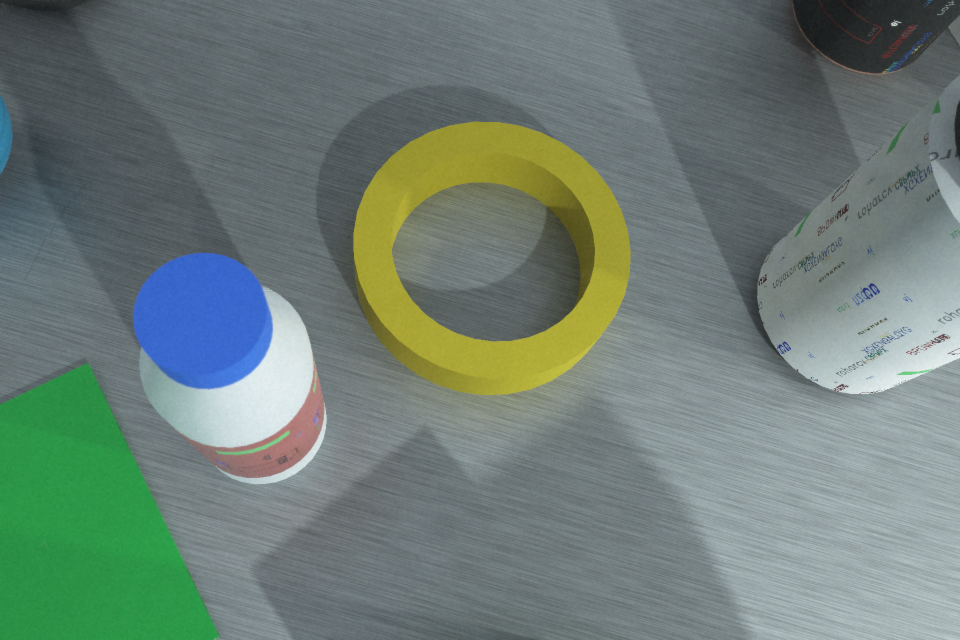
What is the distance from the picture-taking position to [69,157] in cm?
33.5

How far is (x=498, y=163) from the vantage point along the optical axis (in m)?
0.337

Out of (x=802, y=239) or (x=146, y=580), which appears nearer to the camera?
(x=146, y=580)

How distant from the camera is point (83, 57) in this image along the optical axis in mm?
349

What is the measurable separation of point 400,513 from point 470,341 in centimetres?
6.6

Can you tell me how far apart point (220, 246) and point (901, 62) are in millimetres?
305

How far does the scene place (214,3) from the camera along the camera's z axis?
14.37 inches

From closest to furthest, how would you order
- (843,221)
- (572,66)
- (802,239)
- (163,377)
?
(163,377) → (843,221) → (802,239) → (572,66)

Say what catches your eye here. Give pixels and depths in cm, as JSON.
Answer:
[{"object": "bottle", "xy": [230, 367], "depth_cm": 19.6}]

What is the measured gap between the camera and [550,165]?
13.02 inches

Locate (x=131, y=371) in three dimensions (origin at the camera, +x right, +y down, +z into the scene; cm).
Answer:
(-12.6, 1.9, 31.1)

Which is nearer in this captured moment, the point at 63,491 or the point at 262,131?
the point at 63,491

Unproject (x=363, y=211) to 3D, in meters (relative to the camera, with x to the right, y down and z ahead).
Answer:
(-0.043, -0.040, 0.315)

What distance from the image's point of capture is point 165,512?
29.6 cm

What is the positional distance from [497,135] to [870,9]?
0.167 m

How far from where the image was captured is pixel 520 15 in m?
0.381

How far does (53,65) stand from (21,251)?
82 mm

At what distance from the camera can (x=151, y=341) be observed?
0.195 metres
